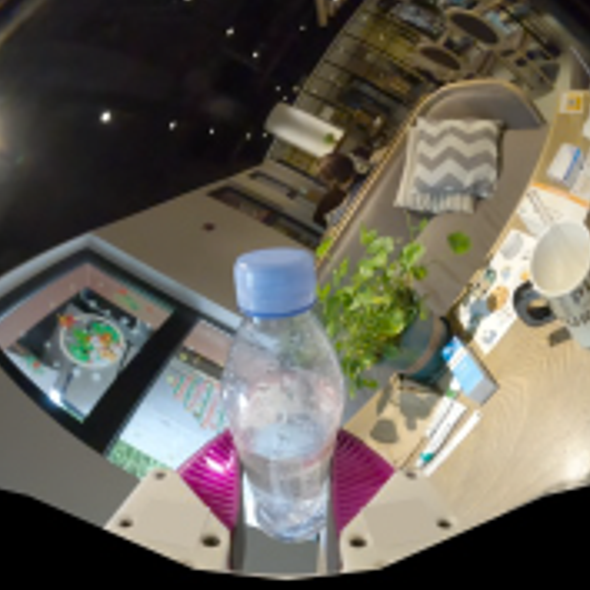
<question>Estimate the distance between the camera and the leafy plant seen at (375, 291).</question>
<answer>42 cm</answer>
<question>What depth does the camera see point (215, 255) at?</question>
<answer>239 cm</answer>
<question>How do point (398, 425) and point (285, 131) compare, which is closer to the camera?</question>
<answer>point (398, 425)</answer>
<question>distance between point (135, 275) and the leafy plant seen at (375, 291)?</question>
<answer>187 cm</answer>
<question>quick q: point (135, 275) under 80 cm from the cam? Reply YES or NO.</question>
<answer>NO</answer>
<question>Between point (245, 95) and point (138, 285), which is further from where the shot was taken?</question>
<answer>point (245, 95)</answer>
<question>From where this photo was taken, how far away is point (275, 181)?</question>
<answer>560 cm</answer>
